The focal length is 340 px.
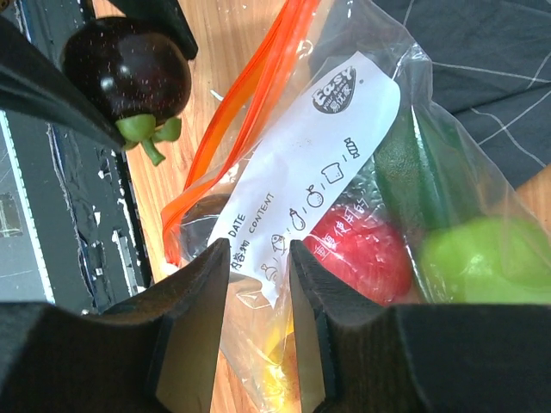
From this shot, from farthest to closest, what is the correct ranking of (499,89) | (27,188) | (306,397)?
(27,188) > (499,89) > (306,397)

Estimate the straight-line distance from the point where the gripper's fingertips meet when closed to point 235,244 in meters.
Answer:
0.035

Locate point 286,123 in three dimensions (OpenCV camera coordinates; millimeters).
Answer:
(7, -40, 166)

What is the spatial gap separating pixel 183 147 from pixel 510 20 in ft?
0.806

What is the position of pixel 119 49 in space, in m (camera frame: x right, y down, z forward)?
(-0.071, -0.072, 0.154)

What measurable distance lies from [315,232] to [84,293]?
11.19 inches

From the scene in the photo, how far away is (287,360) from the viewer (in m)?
0.163

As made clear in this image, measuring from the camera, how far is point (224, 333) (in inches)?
7.52

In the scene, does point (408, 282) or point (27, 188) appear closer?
point (408, 282)

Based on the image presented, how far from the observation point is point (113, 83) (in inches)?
6.08

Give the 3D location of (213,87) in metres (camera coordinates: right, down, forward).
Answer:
(-0.050, -0.098, 0.280)

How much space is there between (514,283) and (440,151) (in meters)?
0.080

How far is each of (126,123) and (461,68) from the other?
202 mm

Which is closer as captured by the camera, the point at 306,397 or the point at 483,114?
the point at 306,397

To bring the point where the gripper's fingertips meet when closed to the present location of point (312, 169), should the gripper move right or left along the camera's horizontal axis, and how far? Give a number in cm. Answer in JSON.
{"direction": "right", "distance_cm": 2.7}

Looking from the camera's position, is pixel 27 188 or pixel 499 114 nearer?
pixel 499 114

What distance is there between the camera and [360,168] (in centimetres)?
17.0

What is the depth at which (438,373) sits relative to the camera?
0.029m

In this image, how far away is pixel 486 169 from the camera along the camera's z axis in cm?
17.2

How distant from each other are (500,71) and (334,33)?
13.6cm

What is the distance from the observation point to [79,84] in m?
0.157

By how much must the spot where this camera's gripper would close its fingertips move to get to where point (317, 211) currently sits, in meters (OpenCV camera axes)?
(0.030, -0.016, 0.031)

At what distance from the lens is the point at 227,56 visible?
0.273 m

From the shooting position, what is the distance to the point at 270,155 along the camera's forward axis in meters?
0.174

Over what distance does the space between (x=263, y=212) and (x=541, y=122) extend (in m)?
0.189

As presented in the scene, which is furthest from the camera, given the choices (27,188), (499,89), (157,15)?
(27,188)

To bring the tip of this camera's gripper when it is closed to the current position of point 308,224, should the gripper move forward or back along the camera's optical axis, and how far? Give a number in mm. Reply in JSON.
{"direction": "forward", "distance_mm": 33}
